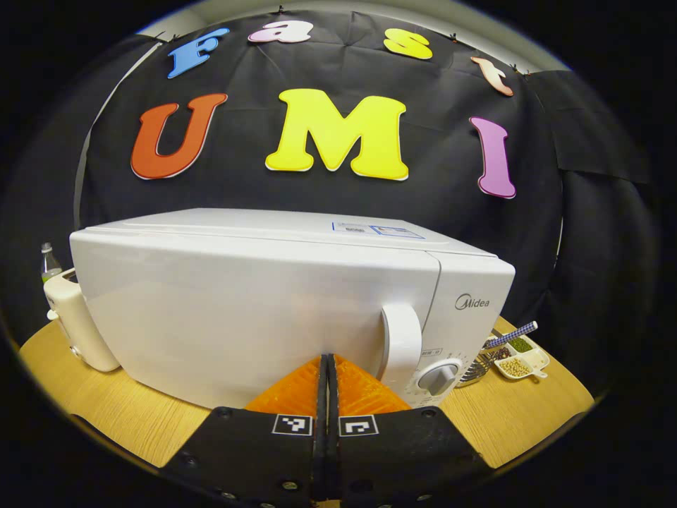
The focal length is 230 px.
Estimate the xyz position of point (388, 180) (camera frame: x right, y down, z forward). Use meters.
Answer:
(0.119, -0.199, 0.502)

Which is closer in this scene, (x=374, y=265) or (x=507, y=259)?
(x=374, y=265)

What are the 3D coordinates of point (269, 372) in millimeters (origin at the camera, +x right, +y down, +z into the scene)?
(-48, 94, 133)

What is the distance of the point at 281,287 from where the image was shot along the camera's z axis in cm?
11.3

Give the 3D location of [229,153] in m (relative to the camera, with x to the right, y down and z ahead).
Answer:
(-0.261, -0.277, 0.449)

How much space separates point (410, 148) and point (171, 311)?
589 millimetres

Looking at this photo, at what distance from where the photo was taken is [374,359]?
0.133 m

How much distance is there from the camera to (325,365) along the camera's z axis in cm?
11.8

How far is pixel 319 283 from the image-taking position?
114 mm

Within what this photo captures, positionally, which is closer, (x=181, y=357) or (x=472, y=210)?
(x=181, y=357)

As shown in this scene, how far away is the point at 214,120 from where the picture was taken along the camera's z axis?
0.422 metres

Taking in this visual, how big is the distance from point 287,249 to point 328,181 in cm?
42.4

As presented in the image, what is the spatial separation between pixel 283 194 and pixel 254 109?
0.284m

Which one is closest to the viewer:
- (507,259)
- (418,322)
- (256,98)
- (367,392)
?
(367,392)

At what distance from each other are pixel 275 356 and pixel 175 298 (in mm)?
77

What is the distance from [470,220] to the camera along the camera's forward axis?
52.2 centimetres

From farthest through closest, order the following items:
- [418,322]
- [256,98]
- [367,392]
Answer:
[256,98]
[418,322]
[367,392]

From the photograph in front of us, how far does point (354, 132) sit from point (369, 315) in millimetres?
518

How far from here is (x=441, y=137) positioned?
485mm

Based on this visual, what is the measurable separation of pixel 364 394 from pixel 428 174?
0.552 metres

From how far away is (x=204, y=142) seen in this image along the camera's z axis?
0.430m

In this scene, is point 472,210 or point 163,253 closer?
point 163,253

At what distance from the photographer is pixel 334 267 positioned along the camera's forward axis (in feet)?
0.366
